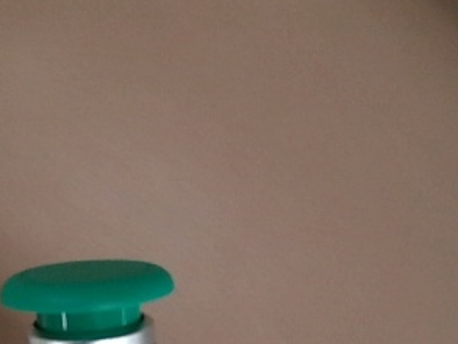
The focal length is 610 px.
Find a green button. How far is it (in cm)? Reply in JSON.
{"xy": [78, 299], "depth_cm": 12.8}
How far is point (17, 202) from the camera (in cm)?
36.2
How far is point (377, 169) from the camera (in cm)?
39.7
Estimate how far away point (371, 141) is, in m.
0.40
